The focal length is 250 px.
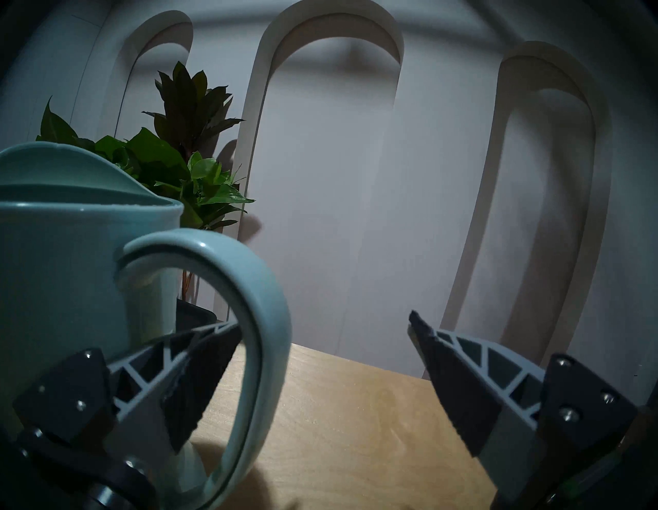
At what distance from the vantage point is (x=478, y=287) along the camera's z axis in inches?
54.93

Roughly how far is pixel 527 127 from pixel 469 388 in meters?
1.79

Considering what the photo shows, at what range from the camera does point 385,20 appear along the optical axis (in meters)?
1.19

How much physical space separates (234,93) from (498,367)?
1.63 metres

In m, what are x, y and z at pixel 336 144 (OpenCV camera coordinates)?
(0.062, -0.637, 1.428)

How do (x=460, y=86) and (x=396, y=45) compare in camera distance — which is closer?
(x=460, y=86)

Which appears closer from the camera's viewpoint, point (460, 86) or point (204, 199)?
point (204, 199)

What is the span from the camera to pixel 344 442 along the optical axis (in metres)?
0.23

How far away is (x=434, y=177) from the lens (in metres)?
1.18

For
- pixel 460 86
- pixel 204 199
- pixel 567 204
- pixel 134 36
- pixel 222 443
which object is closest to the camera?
pixel 222 443

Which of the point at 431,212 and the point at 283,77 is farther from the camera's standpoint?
the point at 283,77

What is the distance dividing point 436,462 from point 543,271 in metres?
1.62

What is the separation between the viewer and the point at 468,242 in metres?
1.38

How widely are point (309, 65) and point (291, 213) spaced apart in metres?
0.91

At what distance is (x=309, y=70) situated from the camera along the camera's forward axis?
54.86 inches

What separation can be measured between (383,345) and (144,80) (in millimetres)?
2523

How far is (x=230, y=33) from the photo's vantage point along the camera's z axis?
1.25 m

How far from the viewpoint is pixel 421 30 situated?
1.09m

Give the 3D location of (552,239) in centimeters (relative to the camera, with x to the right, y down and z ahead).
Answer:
(133.6, -8.7, 127.9)

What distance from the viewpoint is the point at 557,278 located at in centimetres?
129.7

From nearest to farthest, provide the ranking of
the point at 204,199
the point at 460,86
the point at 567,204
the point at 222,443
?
the point at 222,443
the point at 204,199
the point at 460,86
the point at 567,204

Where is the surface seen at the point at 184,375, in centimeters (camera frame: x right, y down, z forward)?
(-4.1, 3.5, 6.8)

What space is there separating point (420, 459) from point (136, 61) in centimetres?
276.3
